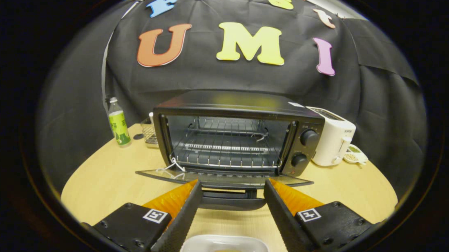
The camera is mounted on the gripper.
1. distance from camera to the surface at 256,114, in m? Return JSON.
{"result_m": 0.214}
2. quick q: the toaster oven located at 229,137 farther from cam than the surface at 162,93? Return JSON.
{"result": false}
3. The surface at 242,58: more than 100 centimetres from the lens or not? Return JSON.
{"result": false}
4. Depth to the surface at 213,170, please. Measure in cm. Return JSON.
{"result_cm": 28.6}
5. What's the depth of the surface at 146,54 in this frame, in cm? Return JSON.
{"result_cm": 51.9}
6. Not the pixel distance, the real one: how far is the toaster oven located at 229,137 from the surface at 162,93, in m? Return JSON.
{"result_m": 0.429}
